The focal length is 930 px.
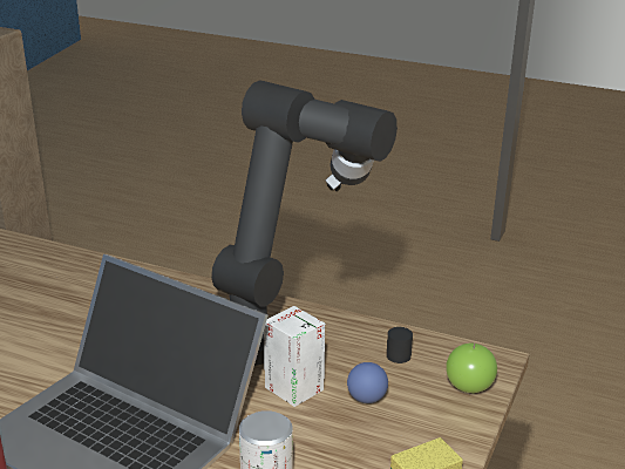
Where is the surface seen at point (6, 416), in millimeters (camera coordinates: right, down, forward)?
(-475, 283, 1434)

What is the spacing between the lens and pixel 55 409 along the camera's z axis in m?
1.450

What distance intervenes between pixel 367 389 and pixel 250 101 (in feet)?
1.618

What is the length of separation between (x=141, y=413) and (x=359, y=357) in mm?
392

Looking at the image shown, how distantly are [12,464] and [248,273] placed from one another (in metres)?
0.461

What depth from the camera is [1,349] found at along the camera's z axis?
1.616m

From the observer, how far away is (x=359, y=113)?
1481mm

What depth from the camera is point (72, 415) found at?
4.715 feet

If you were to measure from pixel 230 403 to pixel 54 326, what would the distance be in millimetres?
462

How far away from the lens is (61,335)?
165.7 centimetres

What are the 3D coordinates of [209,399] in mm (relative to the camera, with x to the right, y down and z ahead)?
(-158, 252, 1408)

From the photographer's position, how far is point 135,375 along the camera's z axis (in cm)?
148.0

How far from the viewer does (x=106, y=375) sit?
1509 mm

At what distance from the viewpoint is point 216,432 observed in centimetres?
139.7
